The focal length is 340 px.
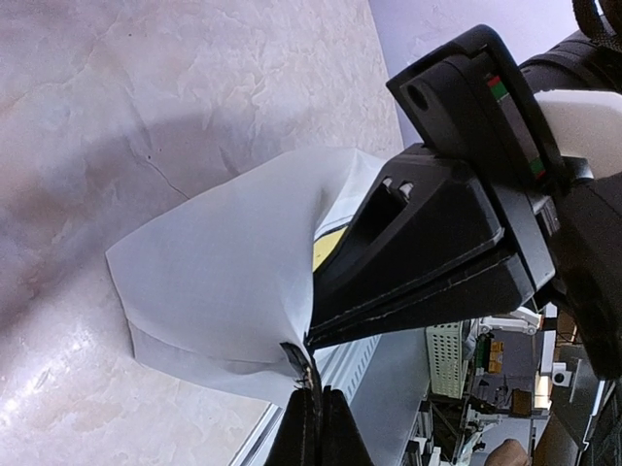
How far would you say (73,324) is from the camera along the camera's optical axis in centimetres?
12.4

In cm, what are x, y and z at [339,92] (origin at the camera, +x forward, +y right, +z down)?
(36.2, 3.1, -15.8)

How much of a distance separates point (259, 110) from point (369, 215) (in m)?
0.160

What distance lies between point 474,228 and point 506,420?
3.976 metres

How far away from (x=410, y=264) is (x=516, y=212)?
0.104 feet

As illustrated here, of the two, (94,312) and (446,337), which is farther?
(446,337)

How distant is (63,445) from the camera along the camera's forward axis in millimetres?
108

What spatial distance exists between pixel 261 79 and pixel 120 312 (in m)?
0.192

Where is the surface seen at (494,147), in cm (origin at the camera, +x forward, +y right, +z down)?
(7.4, 4.4, -2.1)

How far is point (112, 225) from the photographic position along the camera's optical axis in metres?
0.145

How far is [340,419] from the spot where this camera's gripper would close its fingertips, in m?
0.022

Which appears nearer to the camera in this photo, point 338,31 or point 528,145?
point 528,145

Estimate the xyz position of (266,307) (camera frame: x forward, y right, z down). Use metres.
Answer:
(0.105, -0.014, 0.023)

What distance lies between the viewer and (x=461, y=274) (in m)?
0.088

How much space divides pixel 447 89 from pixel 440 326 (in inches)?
28.02

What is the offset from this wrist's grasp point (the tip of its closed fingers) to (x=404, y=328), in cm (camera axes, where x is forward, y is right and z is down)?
(0.5, 2.7, -2.2)

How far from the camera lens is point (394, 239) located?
3.45 inches

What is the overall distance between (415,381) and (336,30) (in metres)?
0.654

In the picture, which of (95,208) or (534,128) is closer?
(534,128)

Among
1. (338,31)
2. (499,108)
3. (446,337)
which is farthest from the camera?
(446,337)

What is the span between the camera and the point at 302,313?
0.103m

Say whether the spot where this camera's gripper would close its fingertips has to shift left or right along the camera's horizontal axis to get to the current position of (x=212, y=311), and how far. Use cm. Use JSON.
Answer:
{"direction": "left", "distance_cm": 3.6}

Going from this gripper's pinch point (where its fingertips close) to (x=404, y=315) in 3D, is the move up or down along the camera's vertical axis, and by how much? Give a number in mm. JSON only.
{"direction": "up", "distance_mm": 27}

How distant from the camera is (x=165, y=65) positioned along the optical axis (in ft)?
0.550

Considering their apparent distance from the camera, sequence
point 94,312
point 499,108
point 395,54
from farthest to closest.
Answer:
1. point 395,54
2. point 94,312
3. point 499,108

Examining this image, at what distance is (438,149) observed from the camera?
0.303ft

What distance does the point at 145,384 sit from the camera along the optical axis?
0.154 metres
